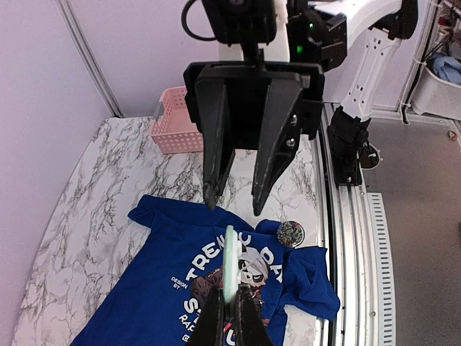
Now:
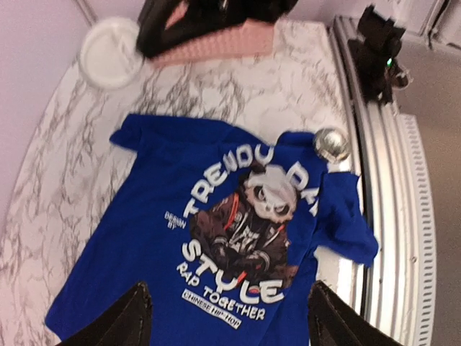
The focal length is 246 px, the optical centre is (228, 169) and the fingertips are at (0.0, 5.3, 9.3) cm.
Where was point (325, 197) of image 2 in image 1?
[289, 269]
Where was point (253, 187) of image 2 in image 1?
[238, 261]
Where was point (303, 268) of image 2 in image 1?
[275, 321]
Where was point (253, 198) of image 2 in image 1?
[237, 268]
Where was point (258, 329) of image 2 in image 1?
out of view
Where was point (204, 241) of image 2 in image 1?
[200, 299]
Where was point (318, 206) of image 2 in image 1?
[282, 276]
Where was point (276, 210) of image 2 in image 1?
[254, 277]
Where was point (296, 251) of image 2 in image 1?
[268, 308]
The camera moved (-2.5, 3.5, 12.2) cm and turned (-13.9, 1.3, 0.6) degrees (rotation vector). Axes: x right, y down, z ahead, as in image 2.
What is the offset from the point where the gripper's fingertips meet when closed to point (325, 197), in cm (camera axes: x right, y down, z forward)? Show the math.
Match in image 1: (289, 269)
Lens distortion: large, but it mostly cancels out here
Without the rotation = (289, 269) rotated by (13.9, -1.3, -0.6) degrees = (280, 204)
Parallax in x = 280 - 325 = -45 px
Pixels from centre = 280 - 228 = 52 px
Depth = (focal length * move right - pixels from centre * move ahead) / parallax = (246 * (-2.5) - 52 * 12.2) / (-45) = (-615 - 634.4) / (-45) = -1249.4 / (-45) = 27.8 cm
Right of the camera ≈ 11.6 cm
Down from the camera ≈ 3.3 cm
From the fingertips = (right, down, depth) - fingertips = (11.6, 3.3, 27.8) - (0.0, 5.3, 9.3) = (11.6, -2.0, 18.5) cm
Between the fingers? no
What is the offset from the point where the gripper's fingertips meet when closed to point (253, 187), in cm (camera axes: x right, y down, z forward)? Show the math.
Match in image 1: (238, 261)
Lens distortion: small
Without the rotation = (238, 261) rotated by (13.9, -1.3, -0.6) degrees = (233, 197)
Parallax in x = 233 - 253 = -20 px
Pixels from centre = 233 - 228 = 5 px
Depth = (focal length * move right - pixels from centre * move ahead) / parallax = (246 * (-2.5) - 5 * 12.2) / (-20) = (-615 - 61) / (-20) = -676 / (-20) = 33.8 cm
Right of the camera = (x - centre x) * depth / focal length = (253 - 228) * 33.8 / 246 = 3.4 cm
Down from the camera = (y - centre y) * depth / focal length = (187 - 169) * 33.8 / 246 = 2.5 cm
From the fingertips = (right, down, depth) - fingertips = (3.4, 2.5, 33.8) - (0.0, 5.3, 9.3) = (3.4, -2.8, 24.5) cm
Between the fingers? no
